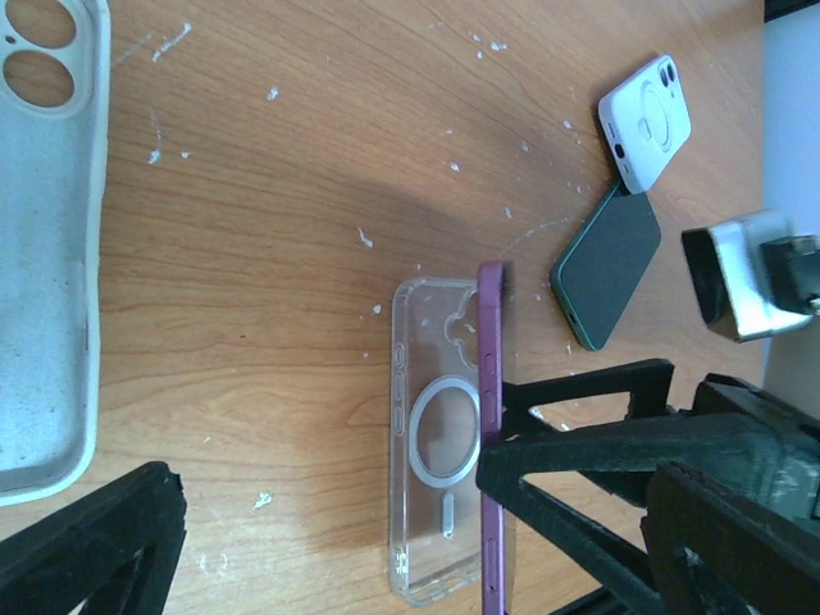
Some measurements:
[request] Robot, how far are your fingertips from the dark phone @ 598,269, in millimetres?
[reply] roughly 289 mm
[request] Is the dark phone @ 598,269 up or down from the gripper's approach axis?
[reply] down
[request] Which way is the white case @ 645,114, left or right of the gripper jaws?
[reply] right
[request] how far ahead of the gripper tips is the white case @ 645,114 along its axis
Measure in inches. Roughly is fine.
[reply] roughly 13 in
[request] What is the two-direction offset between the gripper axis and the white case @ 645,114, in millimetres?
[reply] 178 mm to the right / 47 mm up
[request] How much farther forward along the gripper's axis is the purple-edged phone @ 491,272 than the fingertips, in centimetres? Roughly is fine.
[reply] roughly 9 cm
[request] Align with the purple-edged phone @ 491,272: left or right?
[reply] right
